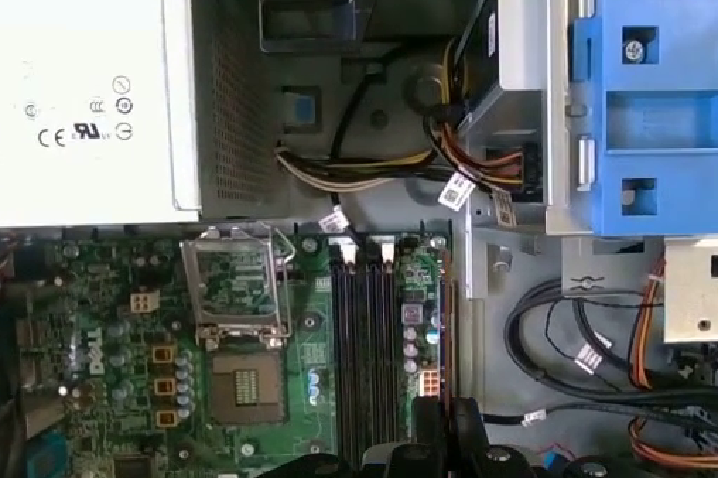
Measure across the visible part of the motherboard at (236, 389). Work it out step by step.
Actual span ≈ 21.5 cm
Opposite edges: (63, 404), (441, 373)
Apparent span = sqrt((441 - 63)^2 + (404 - 373)^2) = 379 px
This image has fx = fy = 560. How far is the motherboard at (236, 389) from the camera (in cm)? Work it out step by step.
Depth = focal length * actual span / apparent span = 560 * 21.5 / 379 = 31.8 cm
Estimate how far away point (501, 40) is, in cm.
16.7
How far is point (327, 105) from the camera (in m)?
0.316
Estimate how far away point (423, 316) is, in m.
0.315
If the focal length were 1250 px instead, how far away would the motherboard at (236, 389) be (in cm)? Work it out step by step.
Depth = focal length * actual span / apparent span = 1250 * 21.5 / 379 = 70.9 cm
